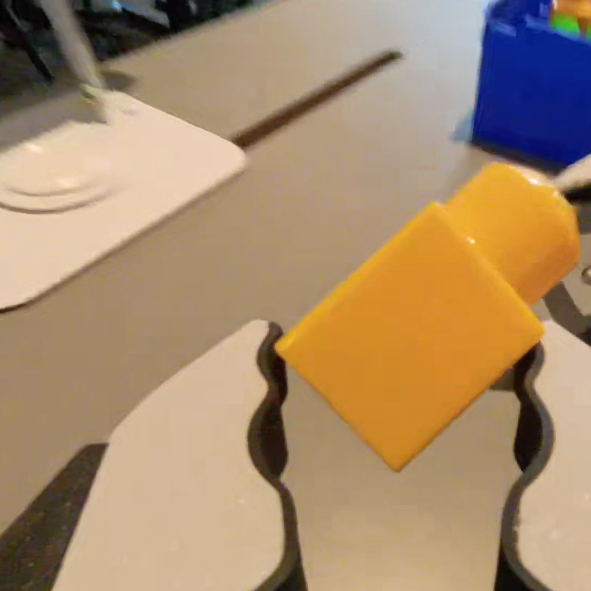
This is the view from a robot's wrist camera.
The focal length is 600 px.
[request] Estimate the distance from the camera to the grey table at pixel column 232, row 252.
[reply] 41.1 centimeters
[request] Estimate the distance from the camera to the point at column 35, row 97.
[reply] 55.2 centimeters
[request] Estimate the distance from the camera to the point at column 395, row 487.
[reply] 27.8 centimeters
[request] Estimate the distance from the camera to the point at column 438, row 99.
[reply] 58.2 centimeters
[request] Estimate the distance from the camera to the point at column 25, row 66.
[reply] 235.3 centimeters
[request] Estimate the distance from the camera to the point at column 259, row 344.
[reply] 12.0 centimeters
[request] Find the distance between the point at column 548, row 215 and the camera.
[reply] 11.0 centimeters
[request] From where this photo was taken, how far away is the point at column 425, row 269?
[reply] 10.8 centimeters
